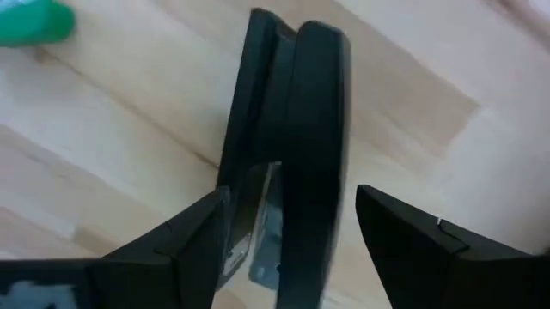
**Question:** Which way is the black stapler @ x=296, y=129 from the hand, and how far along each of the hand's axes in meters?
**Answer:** 0.003m left / 0.031m up / 0.006m back

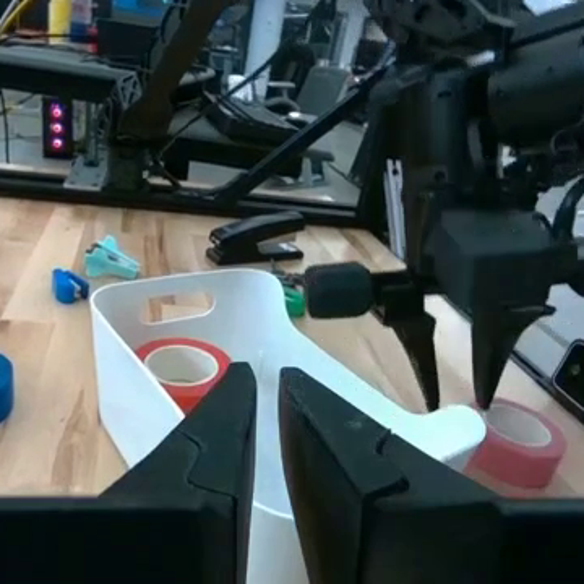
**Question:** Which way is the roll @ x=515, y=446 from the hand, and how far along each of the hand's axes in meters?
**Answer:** 0.169m right / 0.137m down / 0.170m forward

